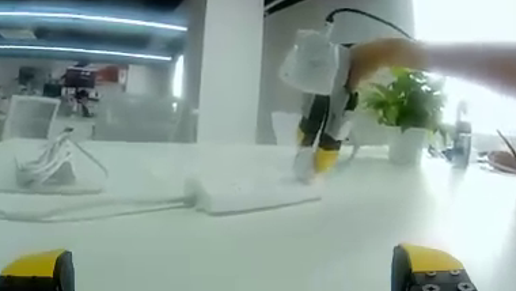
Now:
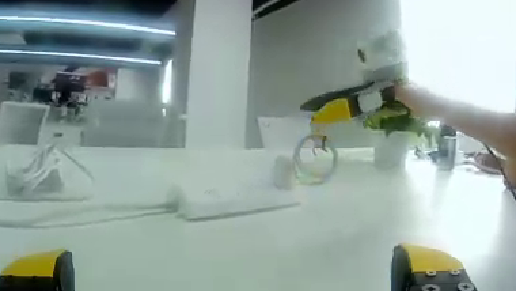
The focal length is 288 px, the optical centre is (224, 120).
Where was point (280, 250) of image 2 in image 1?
[297, 246]
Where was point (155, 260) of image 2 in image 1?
[168, 255]
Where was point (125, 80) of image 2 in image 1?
[136, 76]
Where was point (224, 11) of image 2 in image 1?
[236, 7]
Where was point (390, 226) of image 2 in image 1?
[402, 224]
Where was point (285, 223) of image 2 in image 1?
[301, 219]
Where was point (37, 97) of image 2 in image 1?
[47, 92]
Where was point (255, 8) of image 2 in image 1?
[267, 4]
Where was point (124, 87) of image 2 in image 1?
[134, 83]
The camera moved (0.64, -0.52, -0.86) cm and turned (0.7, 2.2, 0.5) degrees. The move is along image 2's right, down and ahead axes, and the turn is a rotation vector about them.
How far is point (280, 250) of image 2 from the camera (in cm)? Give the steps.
In image 1: (297, 246)
Lens distortion: too large to triangulate
Depth by eye: about 27.3 cm
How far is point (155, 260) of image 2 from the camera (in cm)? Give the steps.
In image 1: (168, 255)
Lens distortion: too large to triangulate
Depth by eye: about 23.8 cm
